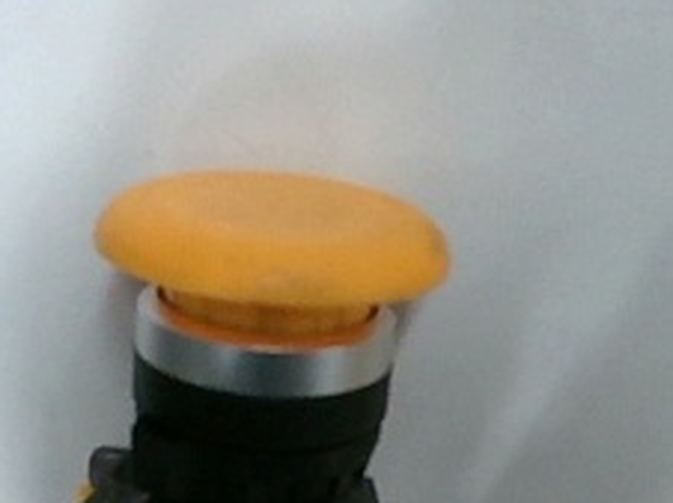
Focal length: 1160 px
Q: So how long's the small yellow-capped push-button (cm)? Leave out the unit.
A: 4.0
